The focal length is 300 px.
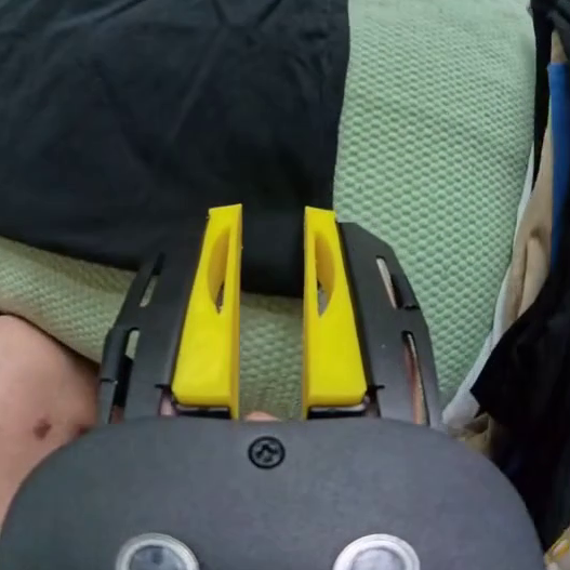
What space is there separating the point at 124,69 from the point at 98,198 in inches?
4.33

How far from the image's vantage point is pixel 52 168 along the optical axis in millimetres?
188

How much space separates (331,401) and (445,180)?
0.666ft

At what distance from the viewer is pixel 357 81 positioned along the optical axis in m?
0.20

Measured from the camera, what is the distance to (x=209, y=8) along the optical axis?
178 mm

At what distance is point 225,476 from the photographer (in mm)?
49

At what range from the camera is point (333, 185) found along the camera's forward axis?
20.2 centimetres

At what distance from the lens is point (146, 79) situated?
183mm

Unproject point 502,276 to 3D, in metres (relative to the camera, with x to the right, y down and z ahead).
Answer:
(0.174, 0.000, 0.208)

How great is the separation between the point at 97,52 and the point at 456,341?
381 mm

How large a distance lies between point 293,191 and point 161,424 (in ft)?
0.56

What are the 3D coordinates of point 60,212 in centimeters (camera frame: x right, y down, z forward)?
(-17.3, -4.8, 18.9)

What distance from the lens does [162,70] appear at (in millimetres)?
183

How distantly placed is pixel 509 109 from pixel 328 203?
200mm

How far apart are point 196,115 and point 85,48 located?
14.4 cm

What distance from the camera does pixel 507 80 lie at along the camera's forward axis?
0.639 ft

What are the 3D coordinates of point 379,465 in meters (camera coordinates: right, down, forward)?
(0.017, 0.034, 0.050)

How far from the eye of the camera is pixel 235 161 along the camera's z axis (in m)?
0.19
